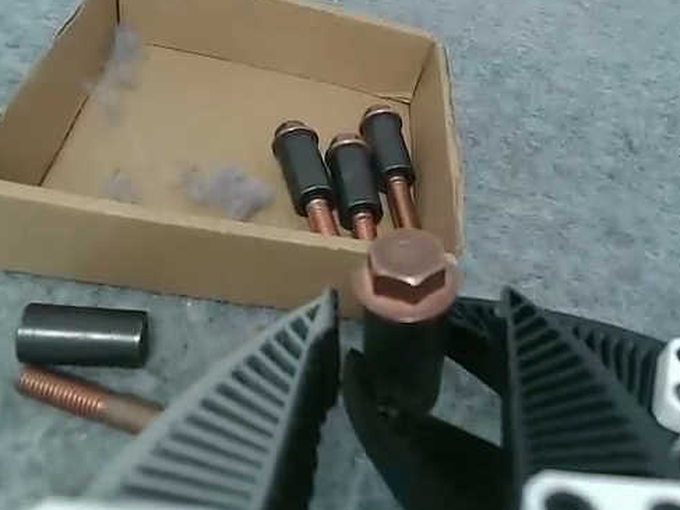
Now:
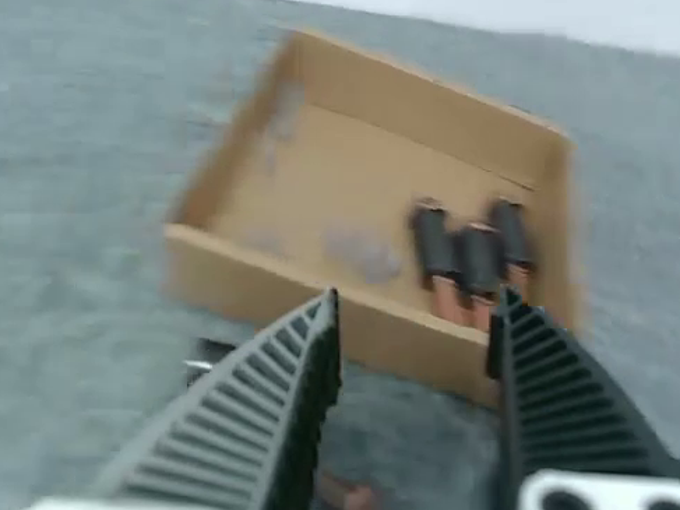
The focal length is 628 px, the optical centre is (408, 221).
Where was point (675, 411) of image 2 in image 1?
[575, 293]
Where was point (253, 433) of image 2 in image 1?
on the gripper
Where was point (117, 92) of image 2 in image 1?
out of view
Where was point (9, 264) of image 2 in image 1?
out of view
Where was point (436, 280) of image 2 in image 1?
[307, 203]
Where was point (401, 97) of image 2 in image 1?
[248, 22]
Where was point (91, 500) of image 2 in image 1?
on the gripper
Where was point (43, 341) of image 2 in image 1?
out of view
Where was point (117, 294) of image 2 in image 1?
out of view
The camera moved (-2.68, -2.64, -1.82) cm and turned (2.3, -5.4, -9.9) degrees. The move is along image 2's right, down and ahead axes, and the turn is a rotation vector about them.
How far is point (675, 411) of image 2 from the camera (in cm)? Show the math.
Match in image 1: (575, 293)
Lens distortion: small
With the camera's turn undone = (575, 293) rotated by (-2.3, 5.4, 9.9) degrees = (623, 355)
Shift in y = 355 - 411 = -56 px
Pixels from centre = 355 - 221 = 134 px
Depth = (focal length * move down - pixels from centre * move ahead) / shift = (628 * (-2.64) - 134 * (-1.82)) / (-56) = (-1657.92 - (-243.88)) / (-56) = -1414.04 / (-56) = 25.3 cm
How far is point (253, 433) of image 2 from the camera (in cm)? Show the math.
Match in image 1: it moves with the camera, so can't triangulate
Depth: about 8.7 cm
